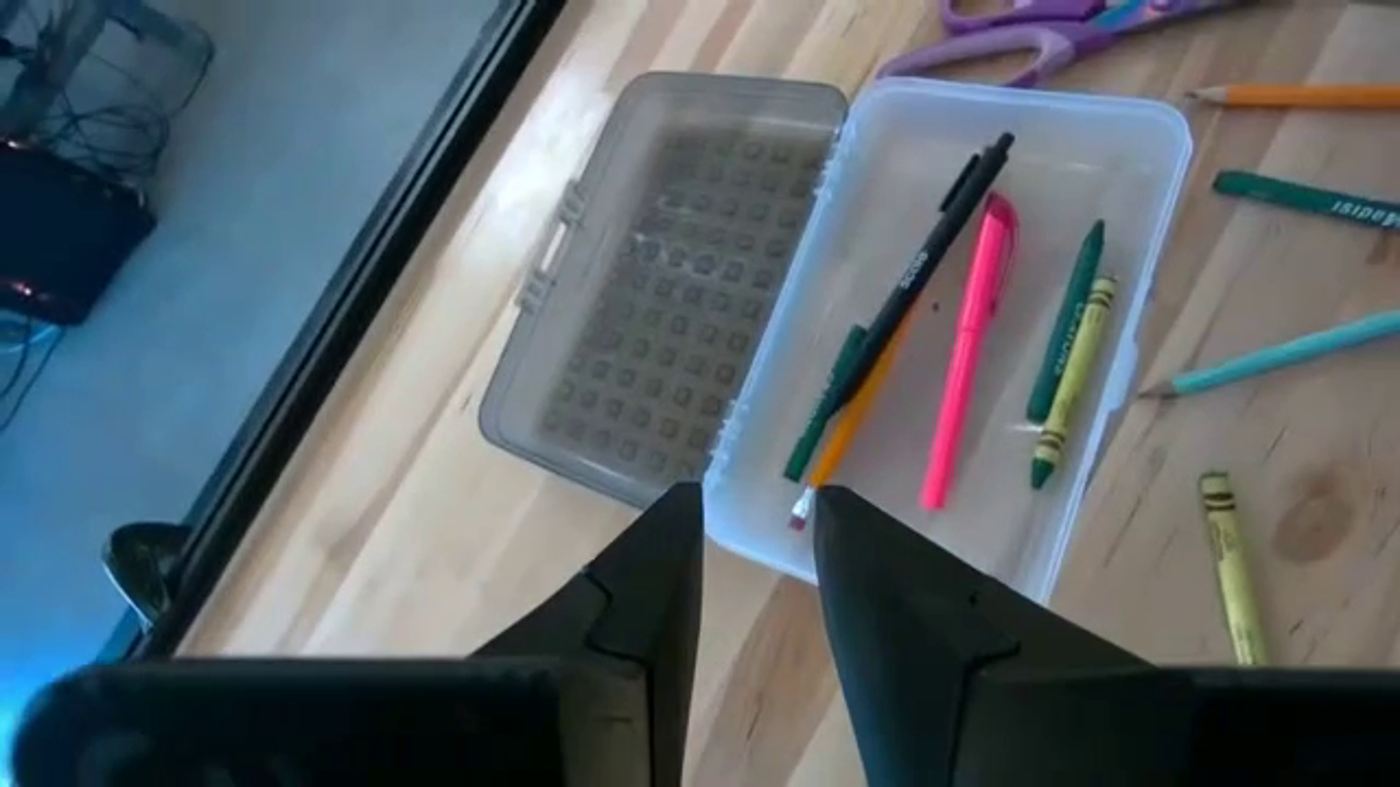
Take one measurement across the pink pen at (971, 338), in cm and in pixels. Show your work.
True size ≈ 13.7 cm
Endpoints: (929, 509), (1006, 201)
Size in pixels = √((1006 - 929)² + (509 - 201)²) = 317 px
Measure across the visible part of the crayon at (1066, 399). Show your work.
True size ≈ 9.0 cm
Endpoints: (1036, 488), (1109, 275)
Size in pixels = √((1109 - 1036)² + (488 - 275)²) = 225 px
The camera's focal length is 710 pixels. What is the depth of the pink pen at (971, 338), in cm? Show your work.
Distance = focal length · true size / size in pixels = 710 · 13.7 / 317 = 30.7 cm
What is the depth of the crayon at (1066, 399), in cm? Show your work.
Distance = focal length · true size / size in pixels = 710 · 9.0 / 225 = 28.4 cm
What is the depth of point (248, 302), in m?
2.14
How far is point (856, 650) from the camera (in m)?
0.09
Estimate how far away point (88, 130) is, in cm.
272.2
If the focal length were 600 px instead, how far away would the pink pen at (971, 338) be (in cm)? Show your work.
Distance = focal length · true size / size in pixels = 600 · 13.7 / 317 = 25.9 cm
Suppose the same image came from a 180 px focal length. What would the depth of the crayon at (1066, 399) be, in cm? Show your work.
Distance = focal length · true size / size in pixels = 180 · 9.0 / 225 = 7.2 cm
